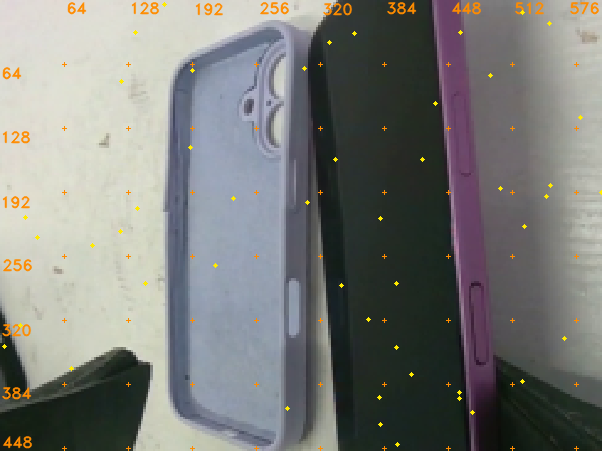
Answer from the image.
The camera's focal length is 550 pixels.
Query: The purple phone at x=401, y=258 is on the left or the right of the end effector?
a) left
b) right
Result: b)
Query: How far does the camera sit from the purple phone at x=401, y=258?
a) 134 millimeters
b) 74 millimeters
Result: a)
